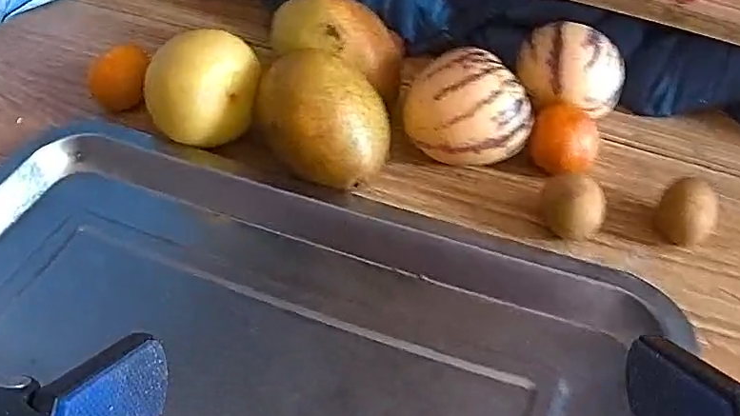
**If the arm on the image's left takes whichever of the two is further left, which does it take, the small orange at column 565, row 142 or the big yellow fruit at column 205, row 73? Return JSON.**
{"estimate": "the big yellow fruit"}

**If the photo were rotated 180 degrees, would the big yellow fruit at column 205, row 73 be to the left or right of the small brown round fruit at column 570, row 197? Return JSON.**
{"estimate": "right"}

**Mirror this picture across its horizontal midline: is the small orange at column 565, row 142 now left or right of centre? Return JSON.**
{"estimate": "right"}

